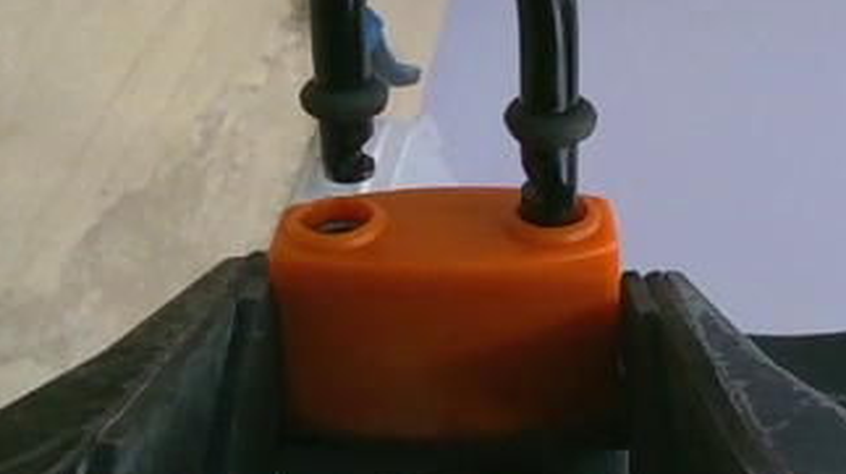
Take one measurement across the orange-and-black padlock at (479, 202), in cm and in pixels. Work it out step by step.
Real size: about 3.6 cm
Endpoints: (307, 202), (603, 202)
Size in pixels = 603 - 307 = 296 px
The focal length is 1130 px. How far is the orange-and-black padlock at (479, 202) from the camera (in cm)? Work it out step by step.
Distance = focal length * real size / size in pixels = 1130 * 3.6 / 296 = 13.7 cm
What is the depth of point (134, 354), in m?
0.11
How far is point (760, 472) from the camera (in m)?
0.08
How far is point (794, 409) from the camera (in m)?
0.09
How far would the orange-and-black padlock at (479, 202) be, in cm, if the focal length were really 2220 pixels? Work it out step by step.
Distance = focal length * real size / size in pixels = 2220 * 3.6 / 296 = 27.0 cm
